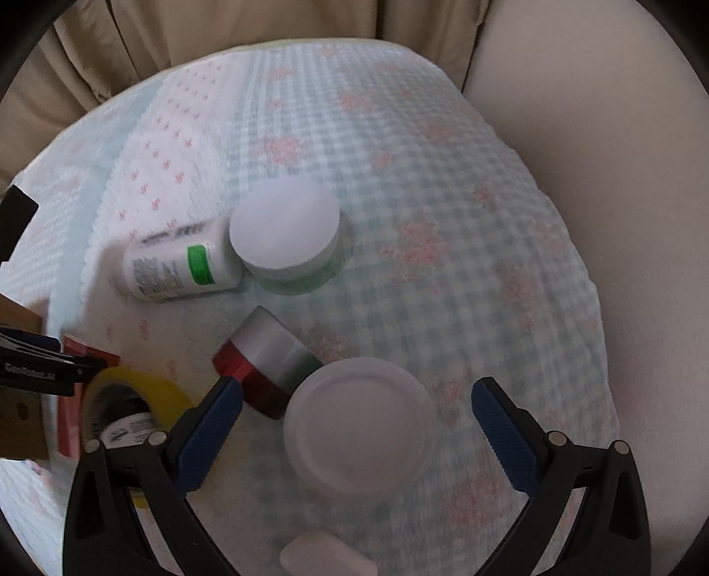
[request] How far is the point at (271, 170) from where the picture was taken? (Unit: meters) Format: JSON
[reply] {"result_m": 0.207}
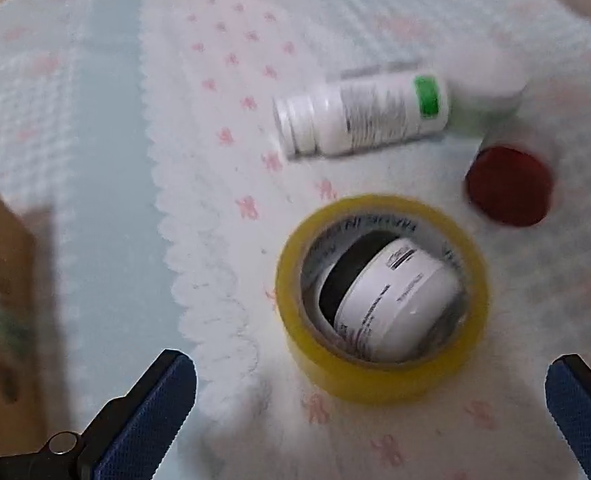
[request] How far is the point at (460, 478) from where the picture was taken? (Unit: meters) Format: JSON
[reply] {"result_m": 0.150}
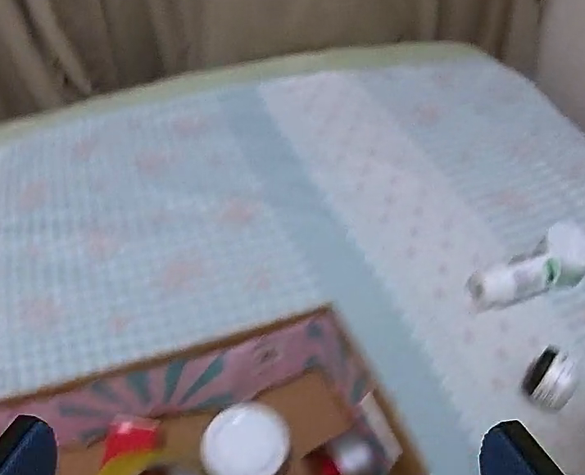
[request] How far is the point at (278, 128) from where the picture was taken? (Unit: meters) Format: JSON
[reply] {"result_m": 0.730}
